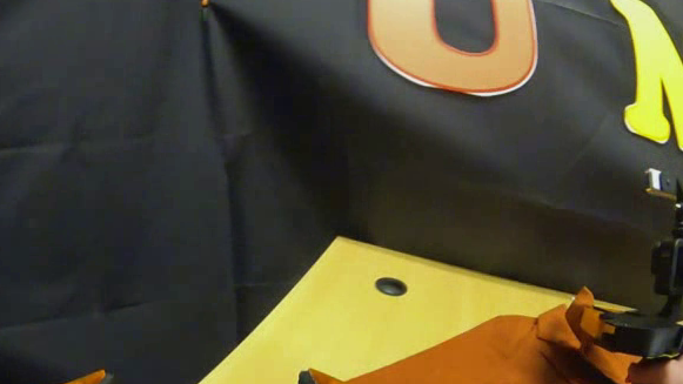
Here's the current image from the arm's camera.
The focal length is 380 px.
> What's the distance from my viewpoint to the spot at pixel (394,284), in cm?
62.8 cm
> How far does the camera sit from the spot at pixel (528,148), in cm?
57.2 cm
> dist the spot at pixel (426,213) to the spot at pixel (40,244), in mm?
690 mm
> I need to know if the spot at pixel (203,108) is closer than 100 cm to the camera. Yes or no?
yes
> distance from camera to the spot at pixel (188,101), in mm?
623 mm
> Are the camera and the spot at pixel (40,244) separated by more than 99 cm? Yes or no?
no
